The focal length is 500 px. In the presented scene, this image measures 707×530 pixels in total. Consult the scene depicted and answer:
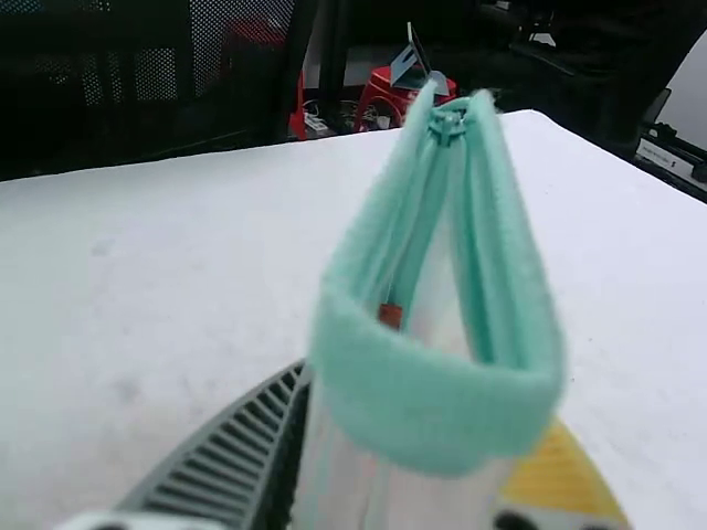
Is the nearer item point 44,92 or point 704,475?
point 704,475

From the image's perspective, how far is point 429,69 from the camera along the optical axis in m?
1.739

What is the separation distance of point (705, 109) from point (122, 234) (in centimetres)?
193.3

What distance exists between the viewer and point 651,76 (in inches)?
55.24

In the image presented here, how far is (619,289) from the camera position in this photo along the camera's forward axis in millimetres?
424

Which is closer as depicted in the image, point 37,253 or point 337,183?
point 37,253

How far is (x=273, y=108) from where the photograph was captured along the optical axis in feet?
2.241

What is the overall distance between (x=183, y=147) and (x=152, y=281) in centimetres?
34.4

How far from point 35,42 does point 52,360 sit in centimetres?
34.1

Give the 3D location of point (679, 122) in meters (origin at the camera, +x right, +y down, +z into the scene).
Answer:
(1.140, -0.495, 1.748)

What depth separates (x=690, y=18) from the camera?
1.293m

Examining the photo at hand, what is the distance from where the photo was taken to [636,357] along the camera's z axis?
36.3cm

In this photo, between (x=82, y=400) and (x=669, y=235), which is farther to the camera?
(x=669, y=235)

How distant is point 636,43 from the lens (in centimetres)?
139.4

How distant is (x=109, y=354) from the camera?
0.998 ft

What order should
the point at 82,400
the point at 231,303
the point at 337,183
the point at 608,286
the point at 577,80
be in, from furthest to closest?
the point at 577,80 → the point at 337,183 → the point at 608,286 → the point at 231,303 → the point at 82,400

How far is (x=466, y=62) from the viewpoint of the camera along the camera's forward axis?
182.9 centimetres

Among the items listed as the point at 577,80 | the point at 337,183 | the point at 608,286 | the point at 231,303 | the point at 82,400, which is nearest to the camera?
the point at 82,400

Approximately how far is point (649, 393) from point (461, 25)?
2023mm

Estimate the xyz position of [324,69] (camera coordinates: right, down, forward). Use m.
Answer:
(-0.129, -0.835, 2.147)

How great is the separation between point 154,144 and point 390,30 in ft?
5.577

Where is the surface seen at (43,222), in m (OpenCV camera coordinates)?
(-0.242, -0.032, 0.390)

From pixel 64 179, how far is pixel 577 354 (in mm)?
442
